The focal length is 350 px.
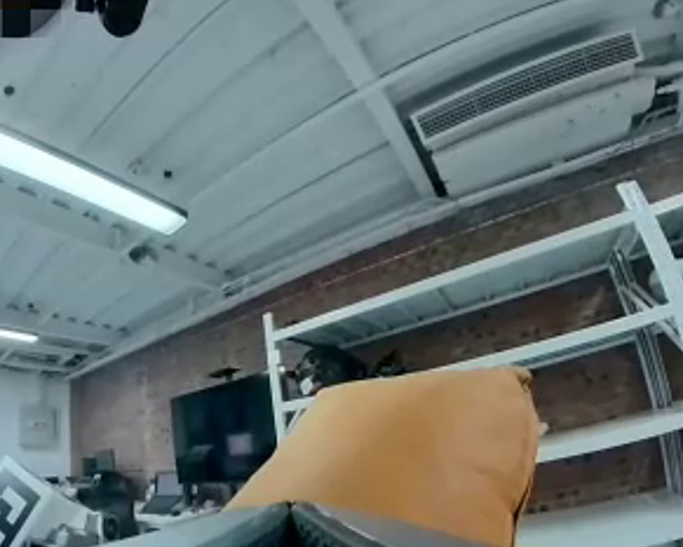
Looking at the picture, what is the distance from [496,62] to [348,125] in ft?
2.978

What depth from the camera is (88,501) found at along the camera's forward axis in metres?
1.795

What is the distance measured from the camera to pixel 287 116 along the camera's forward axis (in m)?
1.933

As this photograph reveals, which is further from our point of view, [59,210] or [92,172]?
[59,210]

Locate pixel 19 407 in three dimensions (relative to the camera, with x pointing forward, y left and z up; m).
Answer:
(3.662, 4.630, -1.795)

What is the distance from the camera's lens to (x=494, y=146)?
199.5 centimetres

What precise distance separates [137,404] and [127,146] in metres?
3.010

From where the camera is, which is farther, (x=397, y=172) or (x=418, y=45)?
(x=397, y=172)

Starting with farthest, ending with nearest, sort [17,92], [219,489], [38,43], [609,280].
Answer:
[219,489]
[609,280]
[17,92]
[38,43]

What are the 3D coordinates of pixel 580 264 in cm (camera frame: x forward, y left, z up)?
(182.0, -131.6, 8.5)

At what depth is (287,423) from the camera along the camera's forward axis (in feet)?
6.417

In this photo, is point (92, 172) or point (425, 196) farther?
point (425, 196)

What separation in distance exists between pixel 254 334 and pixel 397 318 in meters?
1.430

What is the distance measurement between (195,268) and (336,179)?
4.842 feet

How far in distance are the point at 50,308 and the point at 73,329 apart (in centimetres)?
46.1

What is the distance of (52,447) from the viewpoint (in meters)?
3.806

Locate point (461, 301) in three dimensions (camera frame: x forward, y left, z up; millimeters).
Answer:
(2034, -694, -151)

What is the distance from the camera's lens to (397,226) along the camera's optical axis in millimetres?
2545

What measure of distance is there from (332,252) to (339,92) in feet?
3.882

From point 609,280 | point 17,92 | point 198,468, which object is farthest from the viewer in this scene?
point 198,468

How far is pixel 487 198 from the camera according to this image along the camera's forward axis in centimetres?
232.0

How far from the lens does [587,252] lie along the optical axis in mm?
1648

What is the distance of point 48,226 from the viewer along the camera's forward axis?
6.202ft
